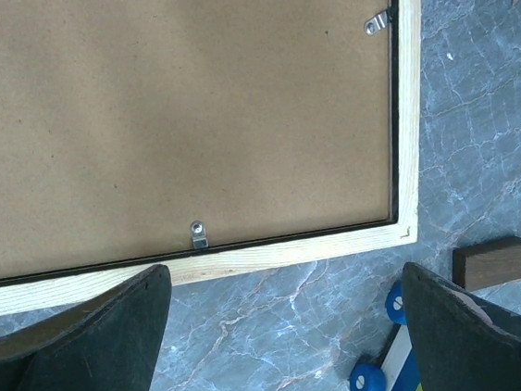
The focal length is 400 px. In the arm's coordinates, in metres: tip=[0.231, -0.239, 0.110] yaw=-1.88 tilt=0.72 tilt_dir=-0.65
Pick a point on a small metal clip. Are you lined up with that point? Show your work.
Small metal clip: pixel (197, 226)
Going straight down, the gripper lands at: (241, 224)
Error right in the picture ~ -0.026 m
Error up in the picture ~ 0.001 m
Picture right, in the arm's axes = (cos(yaw), sin(yaw)) = (cos(-1.88), sin(-1.88)) = (-0.304, -0.953)
Picture up, in the arm's axes = (-sin(yaw), cos(yaw)) = (0.953, -0.304)
Move = error right * picture right + error up * picture up = -0.026 * (-0.304, -0.953) + 0.001 * (0.953, -0.304) = (0.009, 0.024) m
Goal = tip + move = (0.231, -0.239) + (0.009, 0.024) = (0.240, -0.215) m
Distance to move = sqrt(0.009**2 + 0.024**2) = 0.026 m
Lined up (within 0.02 m)? 0.026 >= 0.02, so no
